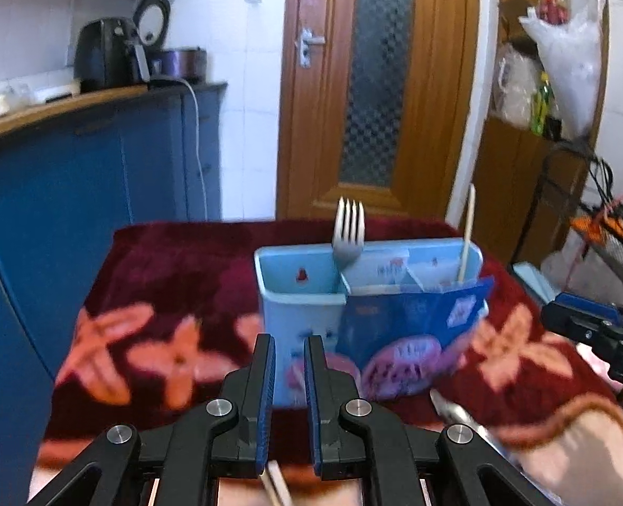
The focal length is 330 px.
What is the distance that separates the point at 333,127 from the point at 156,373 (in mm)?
1348

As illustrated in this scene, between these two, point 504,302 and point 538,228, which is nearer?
point 504,302

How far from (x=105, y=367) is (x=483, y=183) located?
138.5 centimetres

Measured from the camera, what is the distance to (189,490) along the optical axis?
0.044 m

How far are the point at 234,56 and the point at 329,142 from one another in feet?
1.988

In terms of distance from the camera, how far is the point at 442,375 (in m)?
0.268

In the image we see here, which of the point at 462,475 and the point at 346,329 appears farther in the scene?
the point at 346,329

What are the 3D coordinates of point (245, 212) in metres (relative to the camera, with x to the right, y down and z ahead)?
(-0.345, -0.213, 1.681)

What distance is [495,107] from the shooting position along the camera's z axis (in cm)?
109.4

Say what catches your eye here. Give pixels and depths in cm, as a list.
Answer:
- single chopstick (467, 236): 27.3 cm
- fork (348, 236): 25.1 cm
- light-blue caddy (299, 305): 19.4 cm
- blue printed packet (410, 336): 21.4 cm
- desk (173, 268): 38.5 cm

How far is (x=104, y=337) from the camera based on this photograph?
0.881ft

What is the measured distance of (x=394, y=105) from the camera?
52.37 inches

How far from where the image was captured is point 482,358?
32.3 centimetres

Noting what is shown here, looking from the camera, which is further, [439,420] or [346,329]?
[439,420]

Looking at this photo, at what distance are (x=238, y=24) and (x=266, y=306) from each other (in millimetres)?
1494

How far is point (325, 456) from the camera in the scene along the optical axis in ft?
0.214

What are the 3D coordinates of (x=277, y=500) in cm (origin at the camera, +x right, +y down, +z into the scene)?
(-2.0, 16.5, 17.1)

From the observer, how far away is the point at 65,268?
585mm
